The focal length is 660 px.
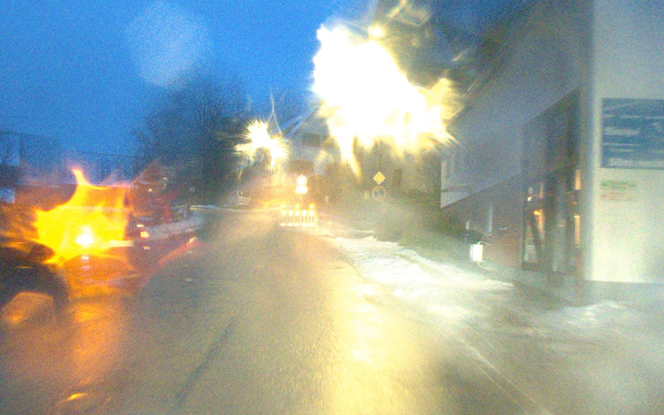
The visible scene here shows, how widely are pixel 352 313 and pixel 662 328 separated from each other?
4.19m

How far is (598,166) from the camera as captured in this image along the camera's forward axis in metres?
10.3

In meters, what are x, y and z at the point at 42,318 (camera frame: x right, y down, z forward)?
(-4.02, 1.47, 9.11)

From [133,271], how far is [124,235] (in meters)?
0.65

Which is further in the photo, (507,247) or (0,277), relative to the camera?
(507,247)

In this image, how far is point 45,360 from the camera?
6561mm

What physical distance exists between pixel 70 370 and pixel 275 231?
31.7 metres

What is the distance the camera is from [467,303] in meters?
10.2

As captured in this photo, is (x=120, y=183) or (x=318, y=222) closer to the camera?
(x=318, y=222)

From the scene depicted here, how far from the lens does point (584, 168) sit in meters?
11.5

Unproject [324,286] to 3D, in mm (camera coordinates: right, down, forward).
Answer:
(-147, 1492, 13144)

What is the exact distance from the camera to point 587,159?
1042 cm

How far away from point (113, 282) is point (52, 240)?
1.46 metres

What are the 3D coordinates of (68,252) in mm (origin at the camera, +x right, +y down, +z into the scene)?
(-4683, 769, 11688)

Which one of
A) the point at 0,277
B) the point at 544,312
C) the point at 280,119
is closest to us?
the point at 544,312

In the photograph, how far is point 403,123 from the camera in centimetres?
3602

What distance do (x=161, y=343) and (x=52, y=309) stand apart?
3264mm

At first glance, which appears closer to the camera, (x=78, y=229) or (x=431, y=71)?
(x=78, y=229)

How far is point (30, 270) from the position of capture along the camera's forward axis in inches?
493

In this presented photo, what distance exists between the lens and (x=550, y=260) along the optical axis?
12976 mm

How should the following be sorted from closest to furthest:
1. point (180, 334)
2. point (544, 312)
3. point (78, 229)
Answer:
point (180, 334)
point (544, 312)
point (78, 229)

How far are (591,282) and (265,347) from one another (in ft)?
18.6

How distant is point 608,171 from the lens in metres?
10.3
